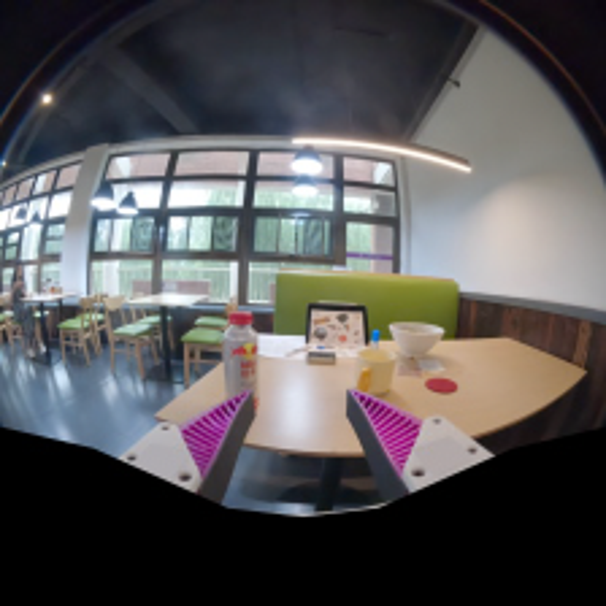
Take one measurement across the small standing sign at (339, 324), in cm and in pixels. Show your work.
Actual size ≈ 24.3 cm
Edges: (307, 324), (366, 324)
Size in pixels = 366 − 307 = 59 px
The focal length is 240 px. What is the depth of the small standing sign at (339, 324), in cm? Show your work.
Distance = focal length × actual size ÷ size in pixels = 240 × 24.3 ÷ 59 = 98.8 cm
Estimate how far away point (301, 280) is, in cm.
141.4
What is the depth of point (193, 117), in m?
2.23
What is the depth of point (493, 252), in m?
1.30
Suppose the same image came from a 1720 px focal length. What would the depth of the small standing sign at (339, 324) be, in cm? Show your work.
Distance = focal length × actual size ÷ size in pixels = 1720 × 24.3 ÷ 59 = 708.4 cm
